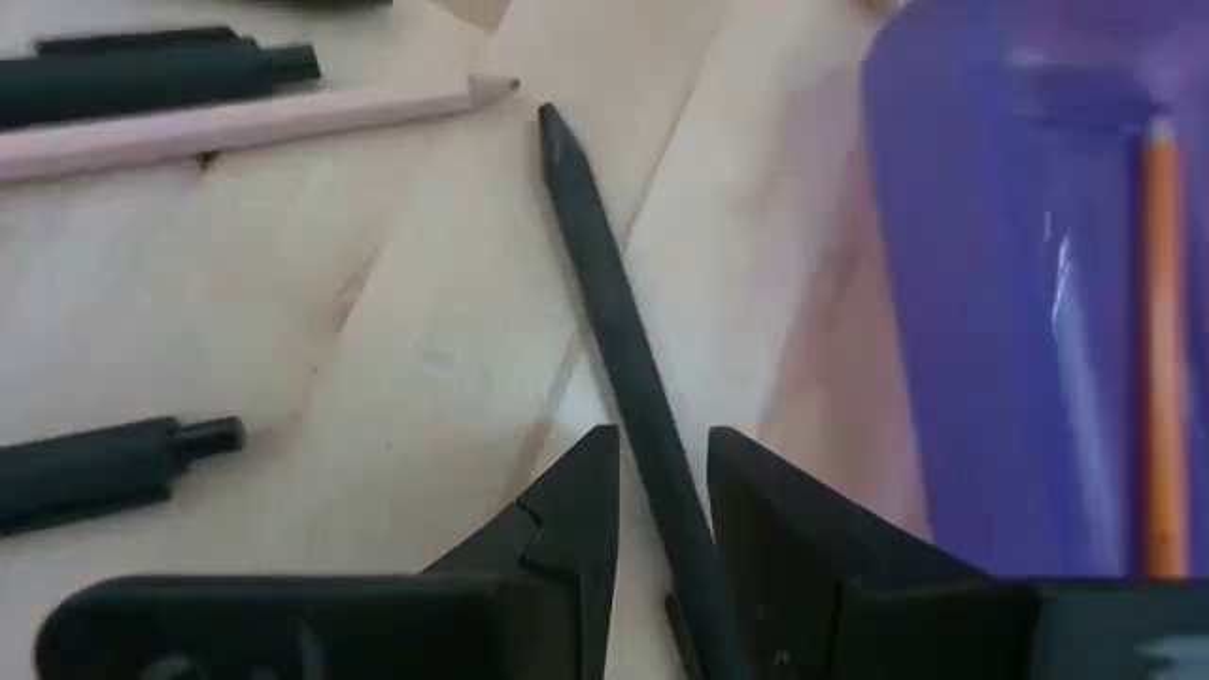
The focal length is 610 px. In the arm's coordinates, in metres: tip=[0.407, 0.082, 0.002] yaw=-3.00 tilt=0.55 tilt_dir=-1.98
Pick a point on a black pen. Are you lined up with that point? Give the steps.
Black pen: pixel (703, 594)
Where the gripper would land: (632, 443)
Gap right in the picture ≈ 0.016 m
Gap up in the picture ≈ -0.032 m
Picture right, in the arm's axes = (cos(yaw), sin(yaw)) = (cos(-3.00), sin(-3.00)) = (-0.990, -0.141)
Picture up, in the arm's axes = (-sin(yaw), cos(yaw)) = (0.141, -0.990)
Move = gap right · picture right + gap up · picture up = 0.016 · (-0.990, -0.141) + (-0.032) · (0.141, -0.990) = (-0.020, 0.029) m
New position = tip + move = (0.407, 0.082) + (-0.020, 0.029) = (0.387, 0.111) m
Distance to move = √((-0.020)² + 0.029²) = 0.035 m
Lined up (within 0.02 m)? 0.035 ≥ 0.02, so no
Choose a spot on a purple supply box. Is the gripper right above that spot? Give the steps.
Purple supply box: pixel (1034, 131)
Where the gripper would land: (632, 443)
Gap right in the picture ≈ 0.120 m
Gap up in the picture ≈ 0.085 m
Picture right, in the arm's axes = (cos(yaw), sin(yaw)) = (cos(-3.00), sin(-3.00)) = (-0.990, -0.141)
Picture up, in the arm's axes = (-sin(yaw), cos(yaw)) = (0.141, -0.990)
Move = gap right · picture right + gap up · picture up = 0.120 · (-0.990, -0.141) + 0.085 · (0.141, -0.990) = (-0.107, -0.101) m
New position = tip + move = (0.407, 0.082) + (-0.107, -0.101) = (0.300, -0.019) m
Distance to move = √((-0.107)² + (-0.101)²) = 0.147 m
Lined up (within 0.02 m)? 0.147 ≥ 0.02, so no
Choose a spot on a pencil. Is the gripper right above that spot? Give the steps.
Pencil: pixel (1164, 531)
Where the gripper would land: (632, 443)
Gap right in the picture ≈ 0.152 m
Gap up in the picture ≈ -0.026 m
Picture right, in the arm's axes = (cos(yaw), sin(yaw)) = (cos(-3.00), sin(-3.00)) = (-0.990, -0.141)
Picture up, in the arm's axes = (-sin(yaw), cos(yaw)) = (0.141, -0.990)
Move = gap right · picture right + gap up · picture up = 0.152 · (-0.990, -0.141) + (-0.026) · (0.141, -0.990) = (-0.154, 0.004) m
New position = tip + move = (0.407, 0.082) + (-0.154, 0.004) = (0.253, 0.086) m
Distance to move = √((-0.154)² + 0.004²) = 0.154 m
Lined up (within 0.02 m)? 0.154 ≥ 0.02, so no
